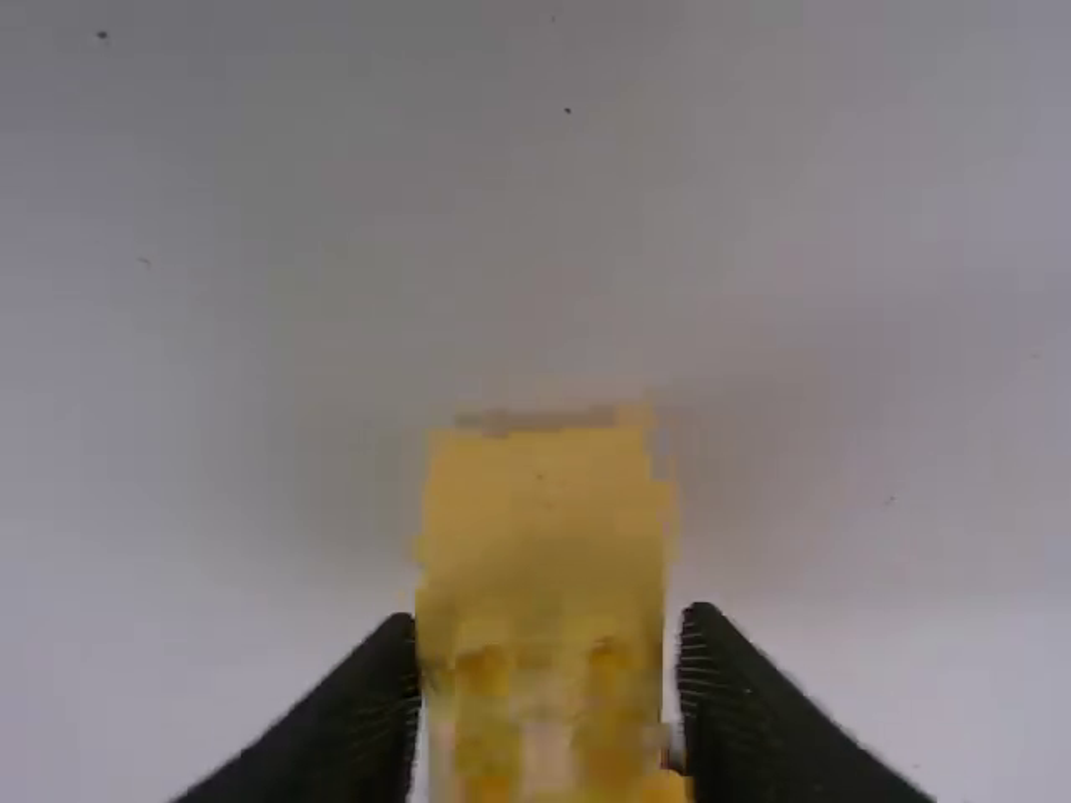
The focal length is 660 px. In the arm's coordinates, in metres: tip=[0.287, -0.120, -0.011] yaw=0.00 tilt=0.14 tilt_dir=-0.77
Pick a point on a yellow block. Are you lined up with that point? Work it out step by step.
Yellow block: pixel (544, 542)
Spot straight below the gripper: (553, 644)
Offset right in the image ≈ -0.001 m
Offset up in the image ≈ 0.021 m
Image right, in the arm's axes = (cos(yaw), sin(yaw)) = (cos(0.00), sin(0.00)) = (1.000, 0.000)
Image up, in the arm's axes = (-sin(yaw), cos(yaw)) = (0.000, 1.000)
Move = offset right · image right + offset up · image up = -0.001 · (1.000, 0.000) + 0.021 · (0.000, 1.000) = (-0.001, 0.021) m
Target = tip + move = (0.287, -0.120) + (-0.001, 0.021) = (0.286, -0.099) m
Distance to move = √((-0.001)² + 0.021²) = 0.021 m
Lined up (within 0.02 m)? 0.021 ≥ 0.02, so no
